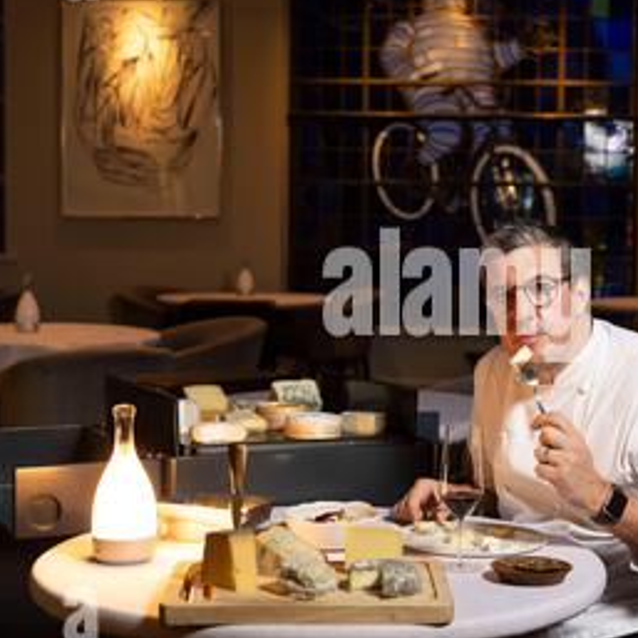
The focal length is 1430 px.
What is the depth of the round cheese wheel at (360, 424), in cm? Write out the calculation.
Endpoints: (341, 424), (386, 424)
Real size ≈ 9.4 cm
Size in pixels = 386 - 341 = 45 px
Depth = focal length · real size / size in pixels = 1430 · 9.4 / 45 = 298.7 cm
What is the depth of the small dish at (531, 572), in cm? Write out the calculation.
Endpoints: (489, 570), (571, 570)
Real size ≈ 12.8 cm
Size in pixels = 571 - 489 = 82 px
Depth = focal length · real size / size in pixels = 1430 · 12.8 / 82 = 223.2 cm
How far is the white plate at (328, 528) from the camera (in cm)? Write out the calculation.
Endpoints: (284, 523), (385, 521)
Real size ≈ 17.9 cm
Size in pixels = √((385 - 284)² + (523 - 521)²) = 101 px
Depth = focal length · real size / size in pixels = 1430 · 17.9 / 101 = 253.4 cm
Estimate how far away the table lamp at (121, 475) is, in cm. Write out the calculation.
Endpoints: (124, 403), (124, 564)
Real size ≈ 26.0 cm
Size in pixels = 564 - 403 = 161 px
Depth = focal length · real size / size in pixels = 1430 · 26.0 / 161 = 230.9 cm
